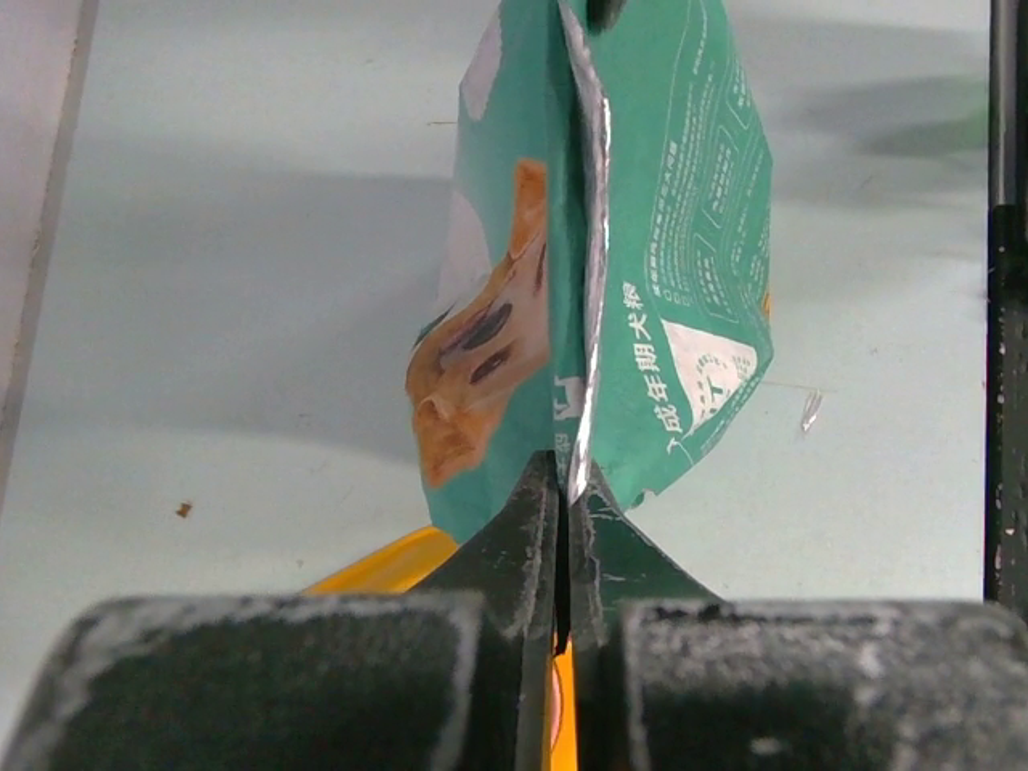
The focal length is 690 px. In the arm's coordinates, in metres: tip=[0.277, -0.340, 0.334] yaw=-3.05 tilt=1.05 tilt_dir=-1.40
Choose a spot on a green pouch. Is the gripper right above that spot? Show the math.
Green pouch: at (620, 370)
Spot straight below the gripper: (641, 491)
Error right in the image ≈ 0.011 m (as if seen from straight overhead; perspective puts the point's pixel left of the landing spot)
Error up in the image ≈ 0.023 m
Image right, in the arm's axes = (cos(yaw), sin(yaw)) = (cos(-3.05), sin(-3.05)) = (-0.996, -0.091)
Image up, in the arm's axes = (-sin(yaw), cos(yaw)) = (0.091, -0.996)
Move = error right * image right + error up * image up = 0.011 * (-0.996, -0.091) + 0.023 * (0.091, -0.996) = (-0.009, -0.024) m
Target = tip + move = (0.277, -0.340) + (-0.009, -0.024) = (0.268, -0.364) m
Distance to move = sqrt((-0.009)^2 + (-0.024)^2) = 0.026 m
Lined up (within 0.02 m)? 0.026 >= 0.02, so no
